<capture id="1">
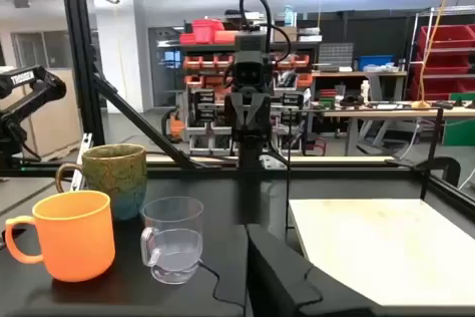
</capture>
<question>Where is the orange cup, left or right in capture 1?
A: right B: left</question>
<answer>B</answer>
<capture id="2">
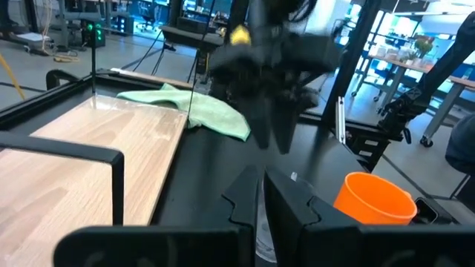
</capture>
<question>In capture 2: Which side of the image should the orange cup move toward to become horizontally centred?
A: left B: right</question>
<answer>A</answer>
